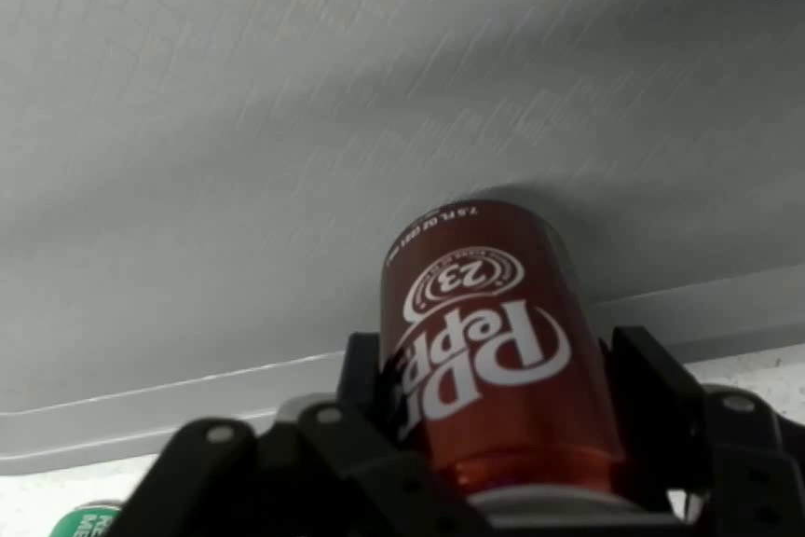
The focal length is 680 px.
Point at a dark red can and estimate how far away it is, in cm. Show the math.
Location: (491, 351)
Edge pixels: (401, 388), (594, 340)
Span in pixels = √((594 − 401)² + (388 − 340)²) = 199 px
True span ≈ 4.4 cm
Depth = focal length × true span ÷ span in pixels = 680 × 4.4 ÷ 199 = 15.0 cm
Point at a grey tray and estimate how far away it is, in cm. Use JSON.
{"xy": [110, 160], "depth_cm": 21.6}
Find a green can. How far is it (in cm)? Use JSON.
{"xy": [81, 527], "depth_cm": 29.0}
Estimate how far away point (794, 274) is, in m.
0.22
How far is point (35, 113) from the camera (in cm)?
20.9
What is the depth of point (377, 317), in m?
0.24
